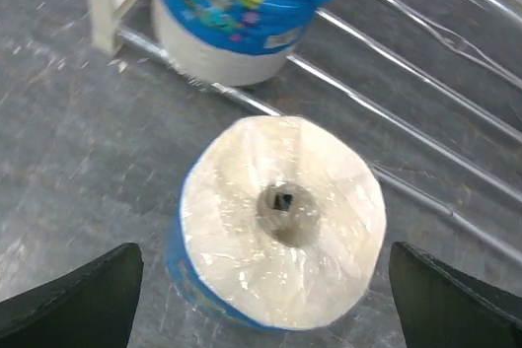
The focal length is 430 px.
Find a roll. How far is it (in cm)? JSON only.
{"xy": [275, 238], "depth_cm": 20.8}
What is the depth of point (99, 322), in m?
0.11
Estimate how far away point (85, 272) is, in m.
0.11
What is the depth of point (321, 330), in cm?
30.7
